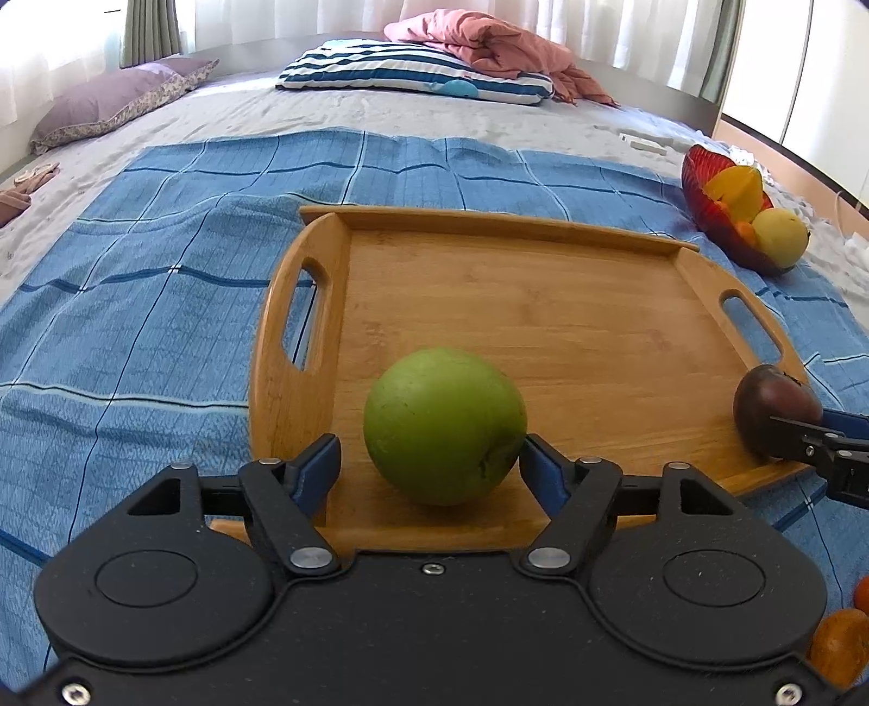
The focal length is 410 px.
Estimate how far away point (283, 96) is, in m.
0.764
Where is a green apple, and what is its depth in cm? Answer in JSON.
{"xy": [444, 427], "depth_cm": 12.4}
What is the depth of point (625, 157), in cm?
63.9
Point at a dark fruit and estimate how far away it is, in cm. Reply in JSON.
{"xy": [774, 408], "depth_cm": 15.9}
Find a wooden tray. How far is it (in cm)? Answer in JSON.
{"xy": [543, 304], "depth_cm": 26.1}
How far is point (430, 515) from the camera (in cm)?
15.3
